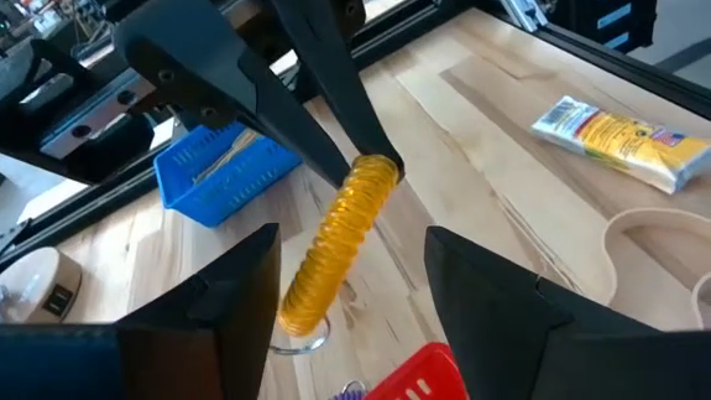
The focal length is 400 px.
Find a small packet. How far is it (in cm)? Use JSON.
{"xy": [659, 156], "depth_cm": 23.2}
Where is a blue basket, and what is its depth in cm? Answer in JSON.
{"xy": [207, 201], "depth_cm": 39.1}
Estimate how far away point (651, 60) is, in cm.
136.9
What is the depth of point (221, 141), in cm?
47.8
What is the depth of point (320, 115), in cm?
46.5
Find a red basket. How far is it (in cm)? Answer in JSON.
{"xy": [427, 380], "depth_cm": 18.7}
